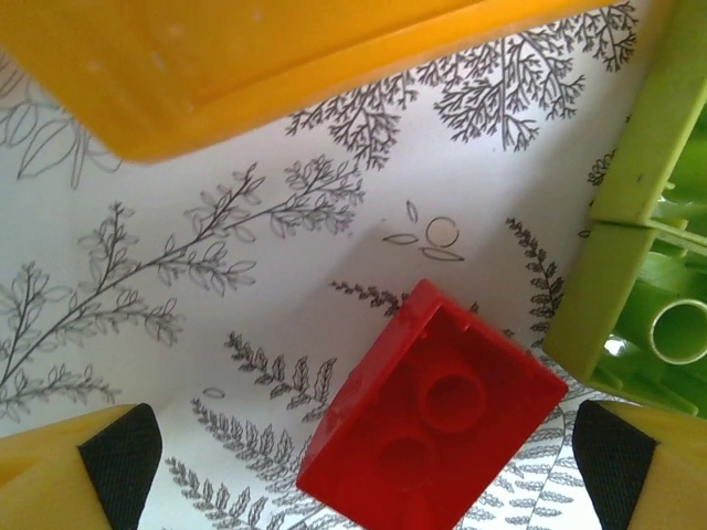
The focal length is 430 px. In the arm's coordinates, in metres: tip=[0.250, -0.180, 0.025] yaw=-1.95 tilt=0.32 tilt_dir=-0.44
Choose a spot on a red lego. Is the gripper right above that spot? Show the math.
Red lego: pixel (440, 403)
Going straight down, the gripper lands at: (365, 423)
Error right in the image ~ 0.014 m
Error up in the image ~ 0.007 m
Image right, in the arm's axes = (cos(yaw), sin(yaw)) = (cos(-1.95), sin(-1.95)) = (-0.370, -0.929)
Image up, in the arm's axes = (-sin(yaw), cos(yaw)) = (0.929, -0.370)
Move = error right * image right + error up * image up = 0.014 * (-0.370, -0.929) + 0.007 * (0.929, -0.370) = (0.001, -0.016) m
New position = tip + move = (0.250, -0.180) + (0.001, -0.016) = (0.251, -0.196) m
Distance to move = sqrt(0.001**2 + (-0.016)**2) = 0.016 m
Lined up (within 0.02 m)? 0.016 < 0.02, so yes
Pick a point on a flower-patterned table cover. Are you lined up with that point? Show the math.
Flower-patterned table cover: pixel (214, 286)
Going straight down, the gripper lands at: (365, 423)
Error right in the image ~ -0.035 m
Error up in the image ~ 0.028 m
Image right, in the arm's axes = (cos(yaw), sin(yaw)) = (cos(-1.95), sin(-1.95)) = (-0.370, -0.929)
Image up, in the arm's axes = (-sin(yaw), cos(yaw)) = (0.929, -0.370)
Move = error right * image right + error up * image up = -0.035 * (-0.370, -0.929) + 0.028 * (0.929, -0.370) = (0.039, 0.022) m
New position = tip + move = (0.250, -0.180) + (0.039, 0.022) = (0.289, -0.158) m
Distance to move = sqrt(0.039**2 + 0.022**2) = 0.045 m
Lined up (within 0.02 m)? 0.045 >= 0.02, so no
